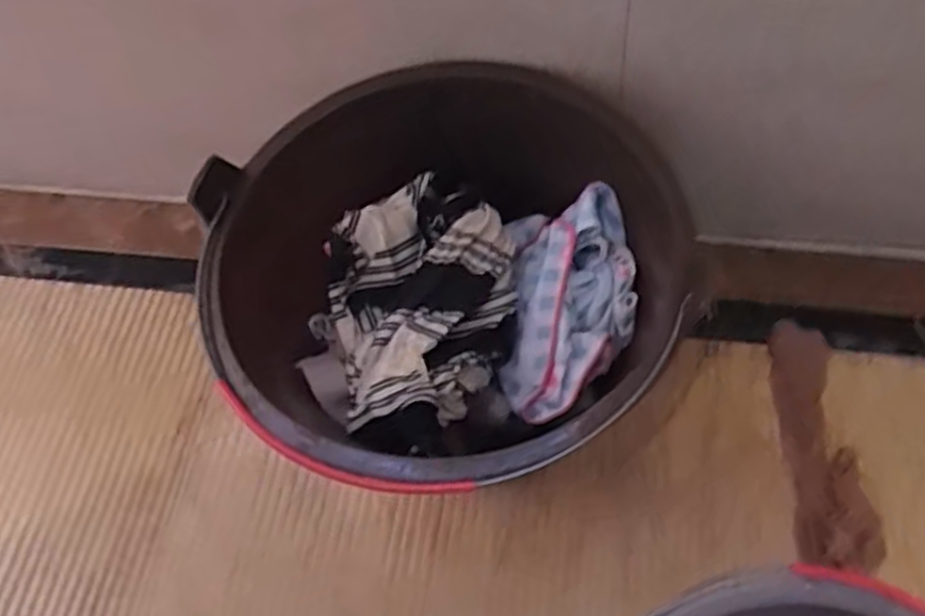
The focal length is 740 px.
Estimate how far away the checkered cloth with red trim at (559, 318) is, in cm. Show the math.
Edges: (575, 200), (563, 415)
True size ~ 13.6 cm
Size in the image = sqrt((575 - 563)**2 + (415 - 200)**2) = 215 px
Distance from the camera = focal length * true size / size in the image = 740 * 13.6 / 215 = 46.8 cm
